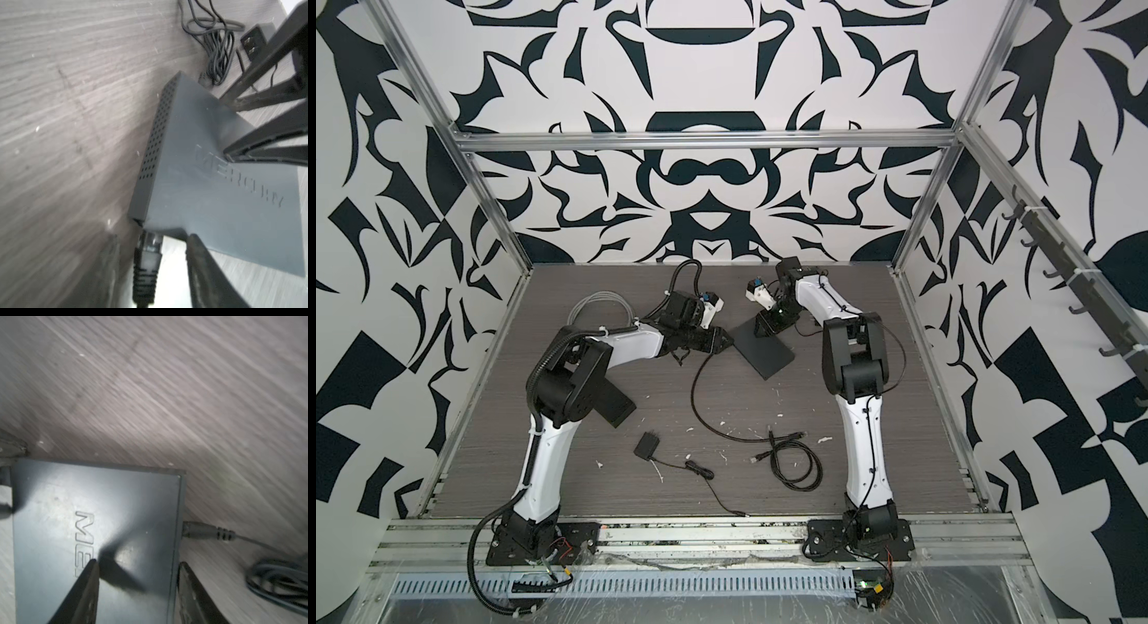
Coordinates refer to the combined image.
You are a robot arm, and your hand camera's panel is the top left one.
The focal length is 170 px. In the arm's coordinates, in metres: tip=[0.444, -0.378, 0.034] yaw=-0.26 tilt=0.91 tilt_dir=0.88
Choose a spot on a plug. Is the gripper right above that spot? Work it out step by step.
Plug: pixel (145, 261)
Spot straight below the gripper: (149, 246)
Gap right in the picture ~ -0.011 m
Gap up in the picture ~ -0.002 m
Picture right, in the arm's axes = (cos(yaw), sin(yaw)) = (cos(-0.26), sin(-0.26)) = (0.966, -0.257)
Picture up, in the arm's axes = (-sin(yaw), cos(yaw)) = (0.257, 0.966)
Move = gap right * picture right + gap up * picture up = -0.011 * (0.966, -0.257) + (-0.002) * (0.257, 0.966) = (-0.011, 0.001) m
Goal = tip + move = (0.444, -0.378) + (-0.011, 0.001) = (0.433, -0.377) m
Length of the move = sqrt((-0.011)**2 + 0.001**2) = 0.011 m
Lined up (within 0.02 m)? 0.011 < 0.02, so yes
